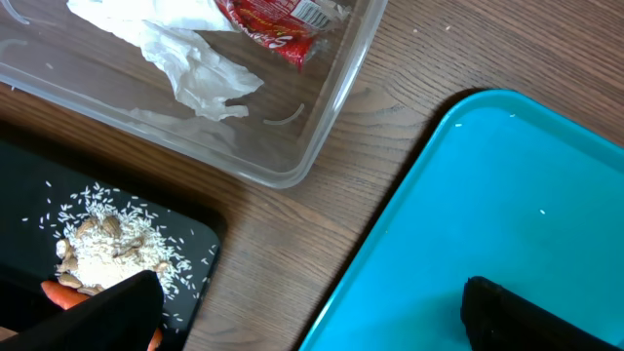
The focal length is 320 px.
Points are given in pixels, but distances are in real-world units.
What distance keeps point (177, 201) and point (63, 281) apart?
5.98 inches

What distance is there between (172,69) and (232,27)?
0.054 m

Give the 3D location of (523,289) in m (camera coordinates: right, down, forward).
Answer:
(0.207, 0.112, 0.310)

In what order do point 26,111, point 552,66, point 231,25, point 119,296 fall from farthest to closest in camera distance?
point 26,111 → point 552,66 → point 231,25 → point 119,296

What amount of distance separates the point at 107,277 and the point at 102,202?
0.074m

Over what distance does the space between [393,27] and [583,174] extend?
21.2 centimetres

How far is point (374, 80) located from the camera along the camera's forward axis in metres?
0.267

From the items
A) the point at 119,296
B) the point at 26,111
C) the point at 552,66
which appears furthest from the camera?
the point at 26,111

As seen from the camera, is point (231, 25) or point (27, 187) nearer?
point (231, 25)

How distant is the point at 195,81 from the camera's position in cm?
24.1

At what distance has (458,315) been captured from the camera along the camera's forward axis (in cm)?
32.2

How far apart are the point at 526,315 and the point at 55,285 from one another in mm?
411

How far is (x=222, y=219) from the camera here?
1.010ft

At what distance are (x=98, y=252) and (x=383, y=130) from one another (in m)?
0.289

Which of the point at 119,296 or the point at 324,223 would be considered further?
the point at 324,223

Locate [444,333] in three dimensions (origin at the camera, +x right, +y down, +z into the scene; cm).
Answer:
(13.6, 16.5, 32.8)

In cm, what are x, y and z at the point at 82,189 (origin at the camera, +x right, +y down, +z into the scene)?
(-22.2, 1.3, 30.1)

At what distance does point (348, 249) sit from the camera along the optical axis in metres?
0.310

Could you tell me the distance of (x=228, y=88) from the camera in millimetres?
260

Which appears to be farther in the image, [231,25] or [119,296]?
[231,25]

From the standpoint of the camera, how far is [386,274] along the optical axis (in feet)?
1.026

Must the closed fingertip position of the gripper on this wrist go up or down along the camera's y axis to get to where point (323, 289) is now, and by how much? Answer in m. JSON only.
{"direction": "down", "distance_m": 0.082}

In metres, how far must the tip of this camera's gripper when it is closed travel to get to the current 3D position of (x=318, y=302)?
0.253

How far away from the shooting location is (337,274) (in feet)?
1.046

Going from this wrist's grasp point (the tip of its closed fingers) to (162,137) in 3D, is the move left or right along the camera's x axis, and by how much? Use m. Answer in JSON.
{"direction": "left", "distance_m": 0.088}

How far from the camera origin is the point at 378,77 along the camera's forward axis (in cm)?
26.6

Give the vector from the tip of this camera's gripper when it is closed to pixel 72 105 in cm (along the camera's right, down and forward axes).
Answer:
(-14.0, -7.5, 8.8)
